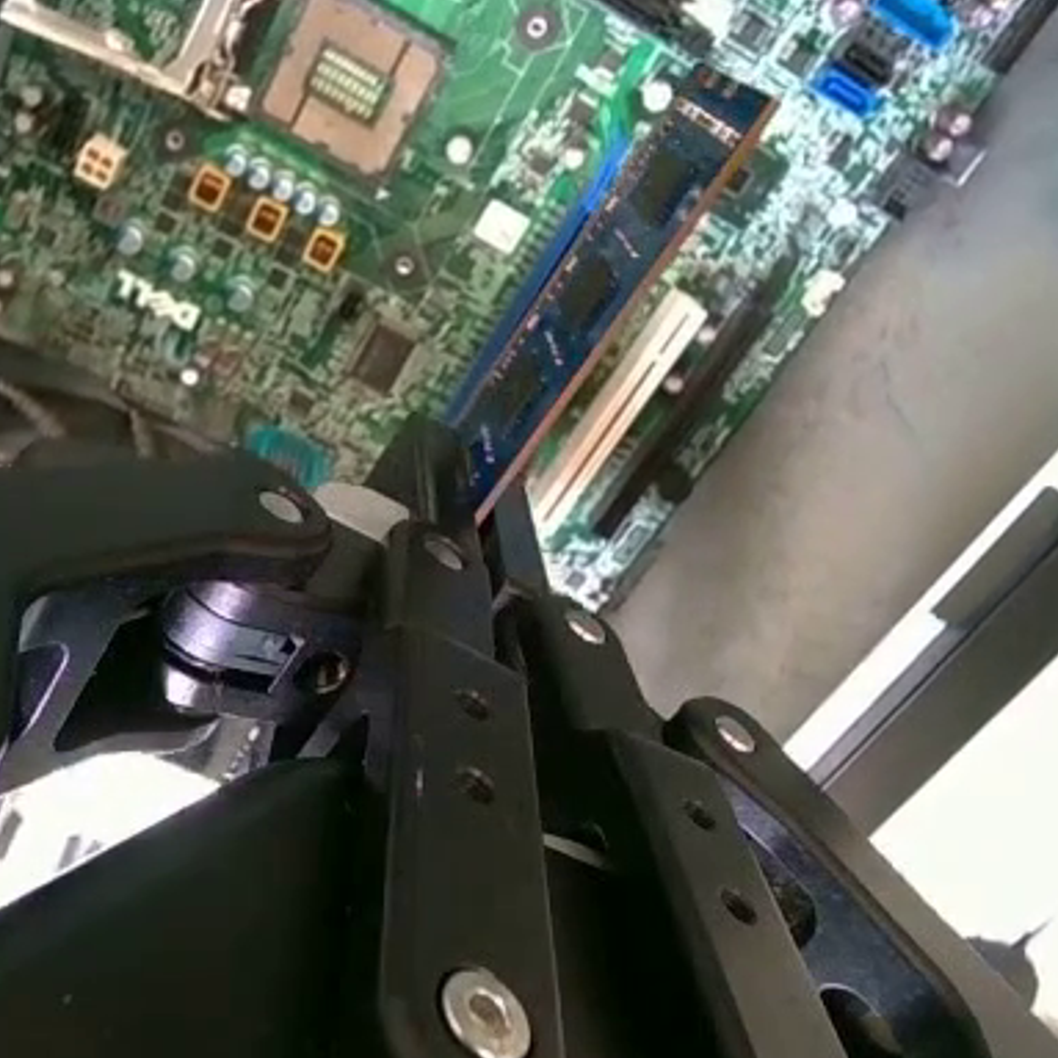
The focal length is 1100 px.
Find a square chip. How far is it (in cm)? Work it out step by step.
Location: (354, 81)
Opposite edges: (311, 144), (386, 15)
Size in the image = √((386 - 311)² + (144 - 15)²) = 149 px
Actual size ≈ 4.0 cm
Depth = focal length × actual size / size in the image = 1100 × 4.0 / 149 = 29.5 cm
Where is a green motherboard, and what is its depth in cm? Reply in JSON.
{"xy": [280, 225], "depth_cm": 31.7}
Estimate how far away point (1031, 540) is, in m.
0.20
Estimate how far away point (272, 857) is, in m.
0.08
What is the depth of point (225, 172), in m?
0.31
